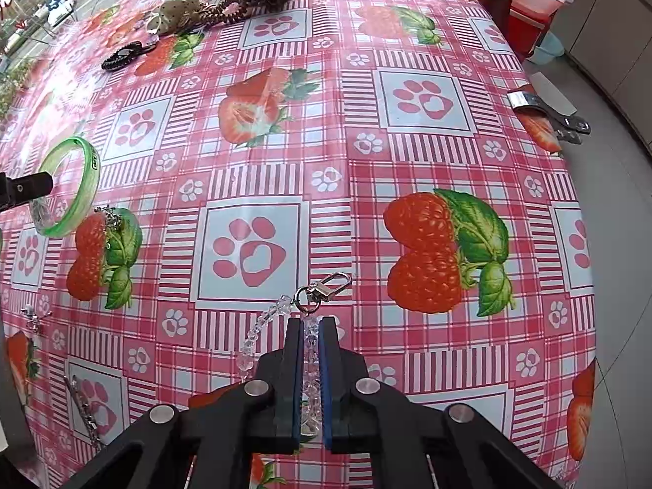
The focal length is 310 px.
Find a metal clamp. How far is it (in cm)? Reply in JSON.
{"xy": [317, 291], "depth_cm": 17.9}
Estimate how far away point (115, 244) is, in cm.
20.8
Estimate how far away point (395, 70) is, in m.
0.221
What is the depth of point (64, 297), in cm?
20.2
